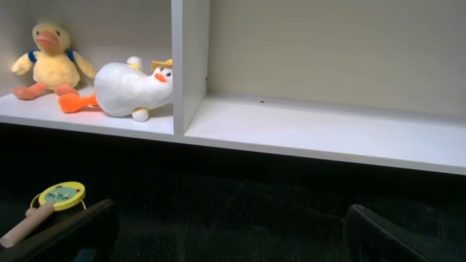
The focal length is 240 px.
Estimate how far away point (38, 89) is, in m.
0.375
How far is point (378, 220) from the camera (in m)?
0.078
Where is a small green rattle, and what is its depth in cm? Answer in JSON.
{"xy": [48, 204], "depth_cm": 28.0}
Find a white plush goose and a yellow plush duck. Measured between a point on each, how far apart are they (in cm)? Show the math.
White plush goose: at (131, 89), depth ≈ 30.8 cm
Yellow plush duck: at (49, 59), depth ≈ 37.8 cm
Offset in the image plane ≈ 17.4 cm
Depth offset = 37.8 − 30.8 = 7.0 cm
Straight-line distance = √(offset in the image plane² + depth offset²) = √(17.4² + 7.0²) = 18.8 cm
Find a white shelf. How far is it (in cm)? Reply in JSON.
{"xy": [313, 131], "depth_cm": 36.2}
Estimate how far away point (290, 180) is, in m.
0.369
